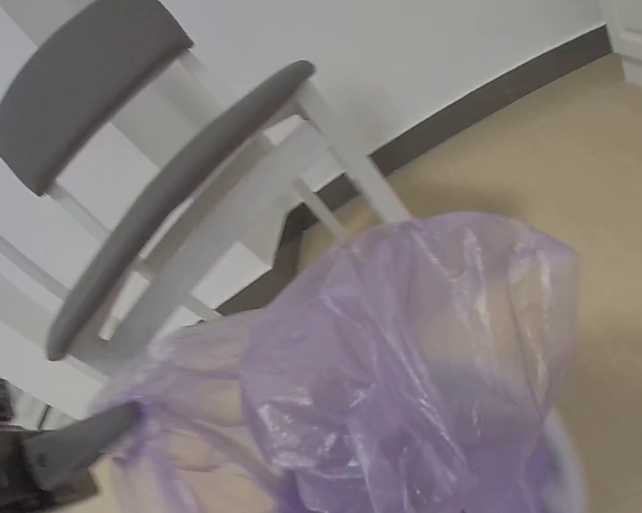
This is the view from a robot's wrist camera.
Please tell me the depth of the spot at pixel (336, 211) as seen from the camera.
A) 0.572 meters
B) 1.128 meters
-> B
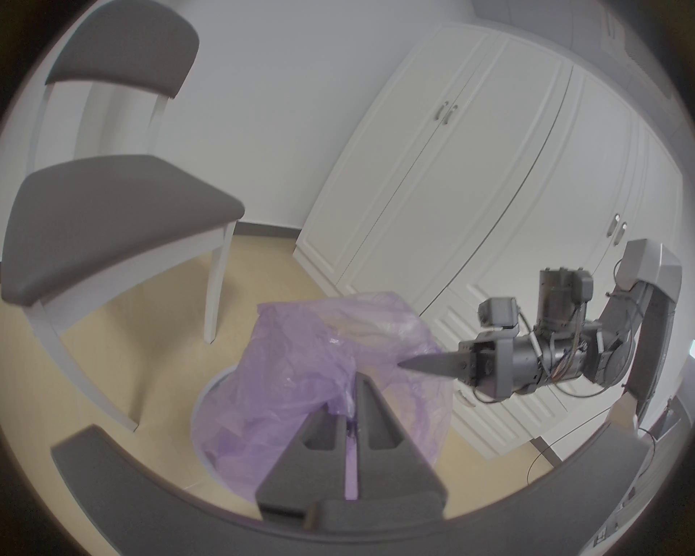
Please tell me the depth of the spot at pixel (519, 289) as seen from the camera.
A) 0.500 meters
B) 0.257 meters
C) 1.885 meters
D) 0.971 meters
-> A
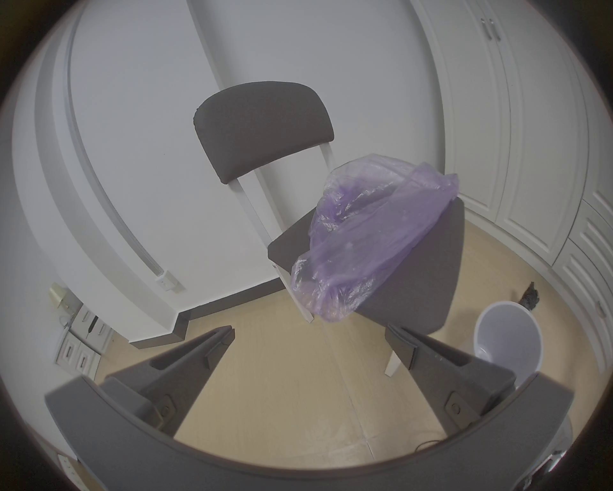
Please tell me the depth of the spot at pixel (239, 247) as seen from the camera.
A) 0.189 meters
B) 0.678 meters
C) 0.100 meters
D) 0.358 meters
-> B
